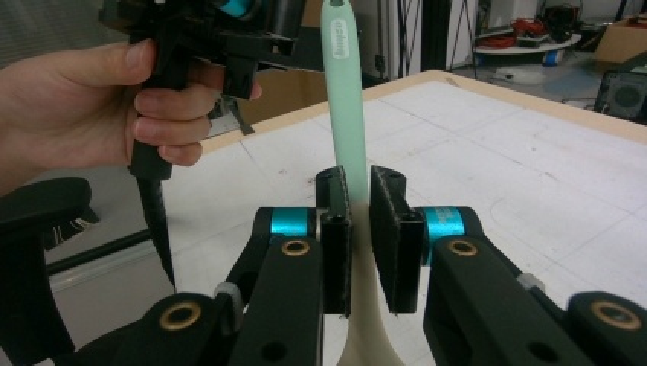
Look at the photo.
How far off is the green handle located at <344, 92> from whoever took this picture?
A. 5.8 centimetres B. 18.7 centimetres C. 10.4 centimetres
C

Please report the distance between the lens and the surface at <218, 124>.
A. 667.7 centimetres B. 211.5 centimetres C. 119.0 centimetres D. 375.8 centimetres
B

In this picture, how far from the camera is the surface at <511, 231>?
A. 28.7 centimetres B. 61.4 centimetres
A

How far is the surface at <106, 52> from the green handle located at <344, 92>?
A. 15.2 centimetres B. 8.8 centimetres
A

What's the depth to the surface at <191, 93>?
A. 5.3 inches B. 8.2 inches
B

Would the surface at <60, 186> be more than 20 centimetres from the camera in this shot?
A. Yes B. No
A

